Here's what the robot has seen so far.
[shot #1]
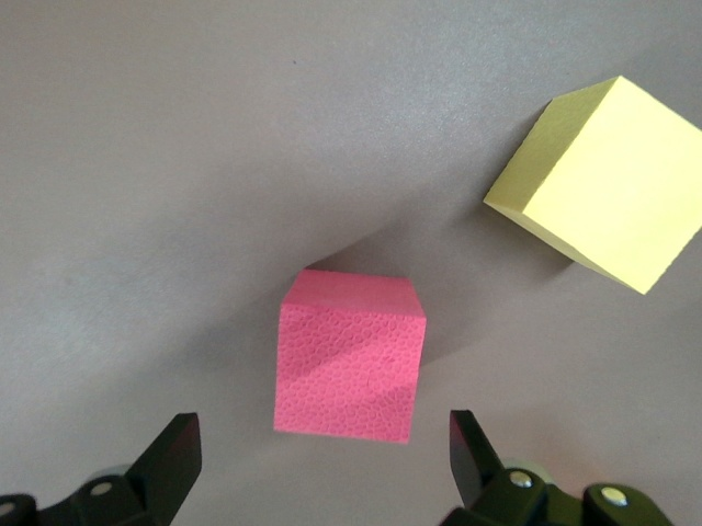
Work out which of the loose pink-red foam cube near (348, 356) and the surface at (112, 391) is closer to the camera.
The loose pink-red foam cube near (348, 356)
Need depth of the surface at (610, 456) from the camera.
10.0 inches
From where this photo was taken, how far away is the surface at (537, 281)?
9.1 inches
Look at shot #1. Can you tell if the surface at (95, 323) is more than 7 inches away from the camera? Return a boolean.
True
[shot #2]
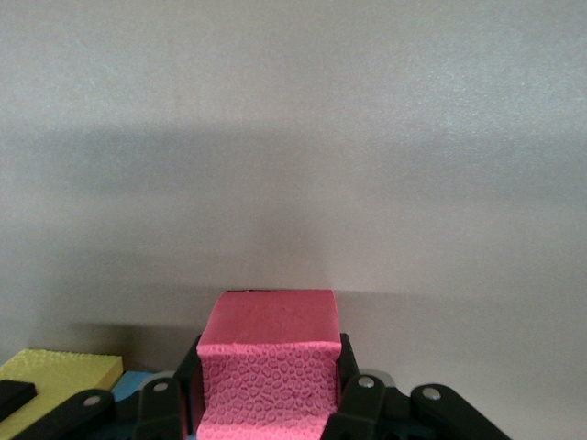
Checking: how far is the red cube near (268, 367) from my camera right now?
5.3 inches
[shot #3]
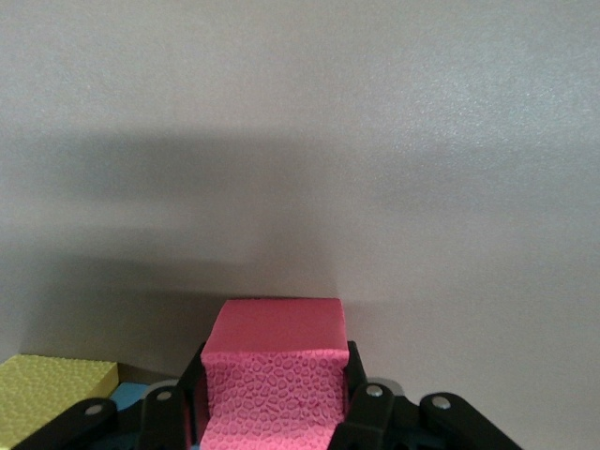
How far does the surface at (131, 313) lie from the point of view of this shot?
7.7 inches
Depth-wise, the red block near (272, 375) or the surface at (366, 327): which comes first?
The red block near (272, 375)
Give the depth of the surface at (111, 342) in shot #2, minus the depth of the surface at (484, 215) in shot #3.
1.2 inches
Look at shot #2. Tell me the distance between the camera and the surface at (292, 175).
6.7 inches
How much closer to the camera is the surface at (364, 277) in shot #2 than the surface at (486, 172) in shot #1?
1.4 inches
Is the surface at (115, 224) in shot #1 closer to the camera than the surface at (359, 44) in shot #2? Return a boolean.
False
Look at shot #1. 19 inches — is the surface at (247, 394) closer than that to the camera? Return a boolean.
True
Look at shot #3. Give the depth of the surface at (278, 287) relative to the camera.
7.3 inches
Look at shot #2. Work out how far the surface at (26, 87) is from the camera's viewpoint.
6.6 inches
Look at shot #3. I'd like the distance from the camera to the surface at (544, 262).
6.9 inches
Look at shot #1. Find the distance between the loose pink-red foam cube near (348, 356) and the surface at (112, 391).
6.6 inches
